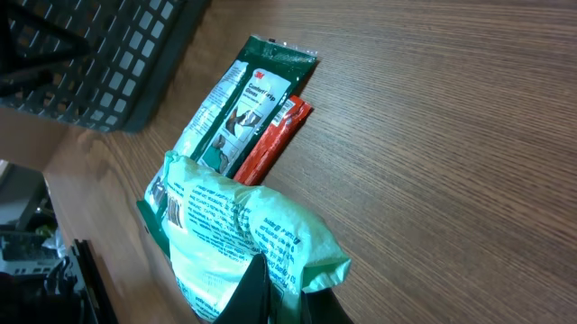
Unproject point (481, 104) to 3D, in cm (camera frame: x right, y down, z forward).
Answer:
(14.8, -4.3, 21.9)

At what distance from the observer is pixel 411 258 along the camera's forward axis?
21.4 cm

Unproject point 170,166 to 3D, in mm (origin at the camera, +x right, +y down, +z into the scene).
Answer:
(-50, 3, 127)

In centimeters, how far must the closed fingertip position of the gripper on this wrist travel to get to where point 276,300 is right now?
1.6

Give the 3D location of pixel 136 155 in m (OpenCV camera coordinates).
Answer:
(-0.256, -0.010, 0.500)

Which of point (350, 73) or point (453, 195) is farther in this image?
point (350, 73)

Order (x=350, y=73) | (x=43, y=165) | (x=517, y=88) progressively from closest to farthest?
(x=517, y=88)
(x=350, y=73)
(x=43, y=165)

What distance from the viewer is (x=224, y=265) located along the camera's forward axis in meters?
0.107

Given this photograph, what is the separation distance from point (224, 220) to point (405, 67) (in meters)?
0.233

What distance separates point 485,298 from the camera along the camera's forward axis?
18.4cm

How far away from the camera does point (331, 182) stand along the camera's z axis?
271mm

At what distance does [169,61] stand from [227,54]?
0.141 m

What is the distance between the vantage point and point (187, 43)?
51.6cm

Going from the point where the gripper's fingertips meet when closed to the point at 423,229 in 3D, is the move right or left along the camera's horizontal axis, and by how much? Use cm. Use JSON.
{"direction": "right", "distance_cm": 10.2}

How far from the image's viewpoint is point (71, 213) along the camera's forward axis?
58.3 centimetres

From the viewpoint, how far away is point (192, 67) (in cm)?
48.1

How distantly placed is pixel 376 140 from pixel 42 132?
33.23 inches

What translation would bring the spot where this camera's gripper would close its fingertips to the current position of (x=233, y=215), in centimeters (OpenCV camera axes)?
(-1.8, -1.6, 0.6)

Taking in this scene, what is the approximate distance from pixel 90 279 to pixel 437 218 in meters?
0.478

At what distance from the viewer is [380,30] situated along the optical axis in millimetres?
292

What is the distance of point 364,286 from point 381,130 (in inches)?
5.19

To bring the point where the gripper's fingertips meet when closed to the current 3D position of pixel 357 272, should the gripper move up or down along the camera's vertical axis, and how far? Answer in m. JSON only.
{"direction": "down", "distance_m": 0.054}

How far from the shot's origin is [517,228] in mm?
185

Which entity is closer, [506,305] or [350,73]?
[506,305]

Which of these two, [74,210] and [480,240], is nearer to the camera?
[480,240]

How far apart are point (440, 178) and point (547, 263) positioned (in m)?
0.078

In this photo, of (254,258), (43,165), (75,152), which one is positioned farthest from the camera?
(43,165)
